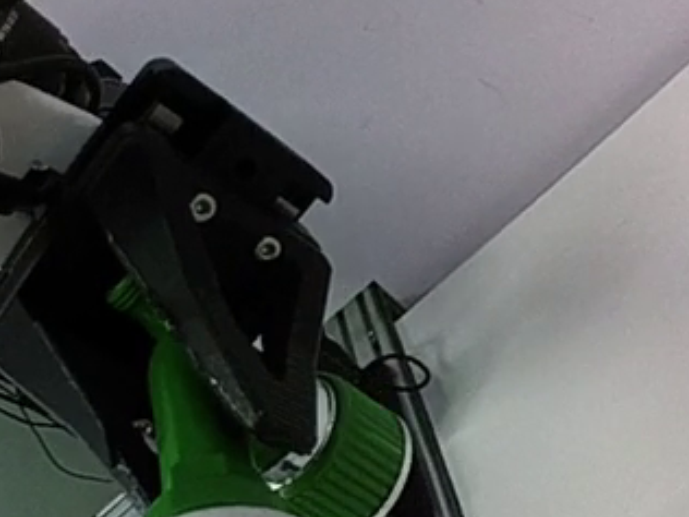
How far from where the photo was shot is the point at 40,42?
23.4cm

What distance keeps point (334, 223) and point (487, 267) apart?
152 mm

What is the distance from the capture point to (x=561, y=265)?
643 millimetres

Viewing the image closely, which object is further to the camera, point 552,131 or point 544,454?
point 552,131

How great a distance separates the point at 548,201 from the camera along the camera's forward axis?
2.315 feet

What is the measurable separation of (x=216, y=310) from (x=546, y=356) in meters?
0.485

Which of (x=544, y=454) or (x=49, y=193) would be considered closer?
(x=49, y=193)

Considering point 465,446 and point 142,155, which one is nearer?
point 142,155

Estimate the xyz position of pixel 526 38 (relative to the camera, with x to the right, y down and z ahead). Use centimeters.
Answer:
(16.8, -20.3, 66.0)

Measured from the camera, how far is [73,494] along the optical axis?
1322 mm

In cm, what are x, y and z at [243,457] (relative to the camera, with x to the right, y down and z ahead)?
(-1.8, 3.5, 12.9)

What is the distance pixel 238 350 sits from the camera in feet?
0.466

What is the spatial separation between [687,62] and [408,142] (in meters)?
0.298

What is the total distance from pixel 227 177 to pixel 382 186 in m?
0.516

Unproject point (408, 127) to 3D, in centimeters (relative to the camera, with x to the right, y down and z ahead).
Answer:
(6.0, -12.0, 68.6)

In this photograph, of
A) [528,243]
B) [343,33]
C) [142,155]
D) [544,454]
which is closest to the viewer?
[142,155]

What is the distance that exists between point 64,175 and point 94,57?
476 millimetres

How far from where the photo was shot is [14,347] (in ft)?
0.552

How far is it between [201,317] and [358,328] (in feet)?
2.022

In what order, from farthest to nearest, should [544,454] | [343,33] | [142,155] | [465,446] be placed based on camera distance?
1. [343,33]
2. [465,446]
3. [544,454]
4. [142,155]

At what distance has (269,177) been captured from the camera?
0.203 meters

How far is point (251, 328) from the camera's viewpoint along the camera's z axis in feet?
0.591

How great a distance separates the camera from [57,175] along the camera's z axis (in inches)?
7.28
